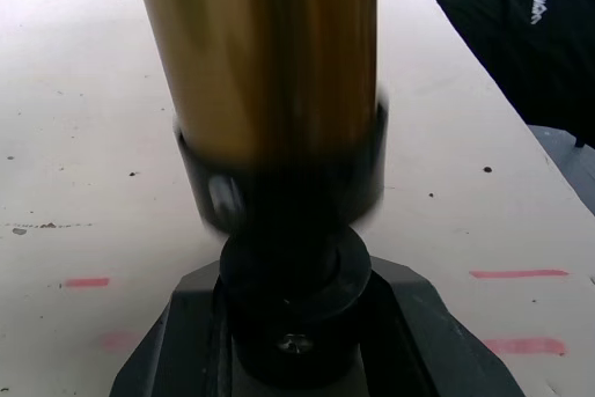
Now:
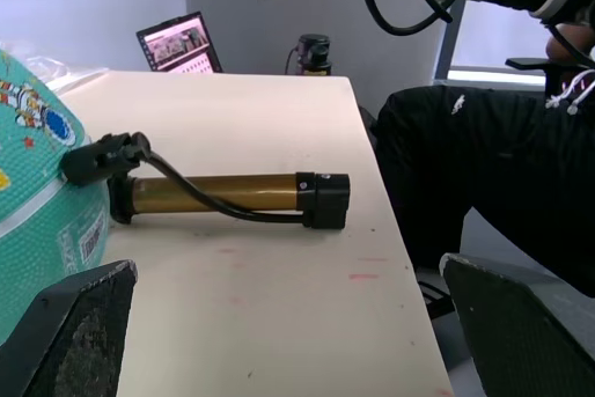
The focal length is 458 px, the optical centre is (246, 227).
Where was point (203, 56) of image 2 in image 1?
out of view
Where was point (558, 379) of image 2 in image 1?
on the gripper
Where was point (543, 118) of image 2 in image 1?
out of view
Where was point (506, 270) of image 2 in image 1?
on the gripper
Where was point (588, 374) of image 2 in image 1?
on the gripper
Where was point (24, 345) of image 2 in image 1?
on the gripper
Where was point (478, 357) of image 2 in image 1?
on the gripper
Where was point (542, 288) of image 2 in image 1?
on the gripper
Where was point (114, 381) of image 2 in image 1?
on the gripper
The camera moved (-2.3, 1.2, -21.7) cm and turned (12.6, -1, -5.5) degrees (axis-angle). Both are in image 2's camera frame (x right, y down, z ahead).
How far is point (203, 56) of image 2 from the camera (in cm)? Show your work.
Match in image 1: out of view, so can't triangulate
Estimated depth ≈ 119.3 cm
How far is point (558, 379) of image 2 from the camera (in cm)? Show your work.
Match in image 1: it moves with the camera, so can't triangulate
Estimated depth ≈ 6.6 cm
